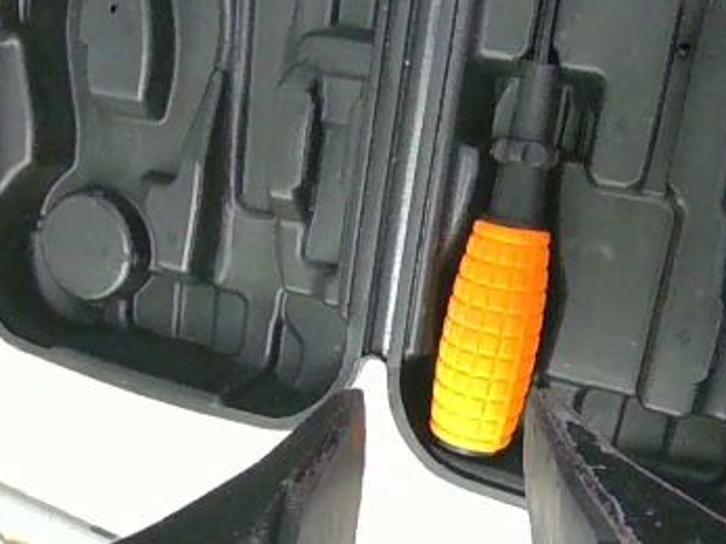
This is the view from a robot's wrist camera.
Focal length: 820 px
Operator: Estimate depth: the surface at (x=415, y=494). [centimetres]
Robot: 26.7
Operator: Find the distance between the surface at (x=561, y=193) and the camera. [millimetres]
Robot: 218
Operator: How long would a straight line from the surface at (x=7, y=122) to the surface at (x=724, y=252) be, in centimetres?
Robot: 22.0
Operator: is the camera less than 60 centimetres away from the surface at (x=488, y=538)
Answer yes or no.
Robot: Yes.
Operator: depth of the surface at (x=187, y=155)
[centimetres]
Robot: 25.8
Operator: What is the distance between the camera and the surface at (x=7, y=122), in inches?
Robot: 10.8
